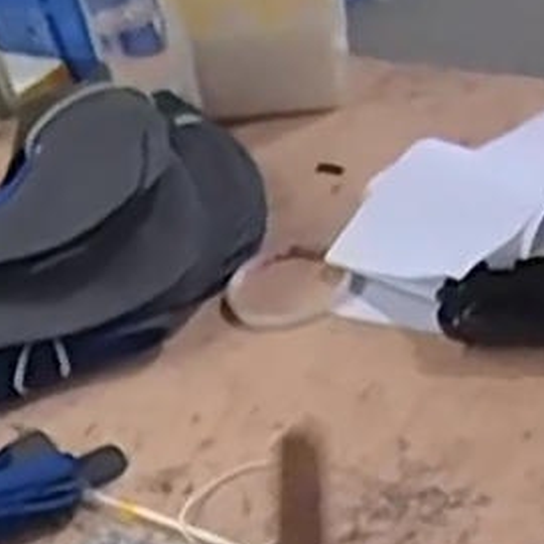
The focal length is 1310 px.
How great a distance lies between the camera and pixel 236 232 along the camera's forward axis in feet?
2.773

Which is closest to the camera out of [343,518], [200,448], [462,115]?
[343,518]

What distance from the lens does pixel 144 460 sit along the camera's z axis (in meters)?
0.728

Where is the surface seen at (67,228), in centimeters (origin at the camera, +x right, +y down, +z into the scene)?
(-12.0, -2.5, 79.3)

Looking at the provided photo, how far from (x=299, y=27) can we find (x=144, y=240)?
261 millimetres

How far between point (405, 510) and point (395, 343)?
0.138 m

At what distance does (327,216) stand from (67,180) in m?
0.177

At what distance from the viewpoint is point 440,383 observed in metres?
0.727

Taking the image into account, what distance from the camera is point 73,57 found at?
3.844 ft

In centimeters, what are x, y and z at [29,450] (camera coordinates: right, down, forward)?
(-13.1, 9.7, 73.0)

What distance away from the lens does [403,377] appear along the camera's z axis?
73.7 centimetres

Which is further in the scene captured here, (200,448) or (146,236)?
(146,236)

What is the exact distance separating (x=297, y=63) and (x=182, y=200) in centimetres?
22.1

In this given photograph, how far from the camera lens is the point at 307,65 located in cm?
99.1

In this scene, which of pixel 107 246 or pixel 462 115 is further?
pixel 462 115

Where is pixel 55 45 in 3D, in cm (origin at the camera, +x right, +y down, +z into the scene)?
(-18.7, -19.8, 118.1)

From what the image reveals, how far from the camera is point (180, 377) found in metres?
0.774

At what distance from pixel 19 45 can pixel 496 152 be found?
521mm

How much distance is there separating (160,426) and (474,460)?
0.608 ft

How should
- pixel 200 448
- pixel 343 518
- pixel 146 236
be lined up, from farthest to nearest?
pixel 146 236, pixel 200 448, pixel 343 518

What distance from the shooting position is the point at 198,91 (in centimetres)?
101.0

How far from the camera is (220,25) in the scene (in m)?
0.980
